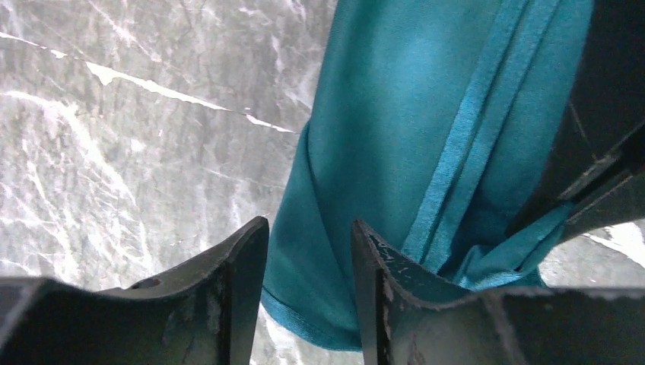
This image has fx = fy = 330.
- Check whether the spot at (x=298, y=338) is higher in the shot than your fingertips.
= no
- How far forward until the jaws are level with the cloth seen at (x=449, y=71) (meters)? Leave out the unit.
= 0.048
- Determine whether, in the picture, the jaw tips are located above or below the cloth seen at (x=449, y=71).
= below
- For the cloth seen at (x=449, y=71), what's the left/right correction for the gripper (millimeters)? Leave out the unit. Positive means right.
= +61
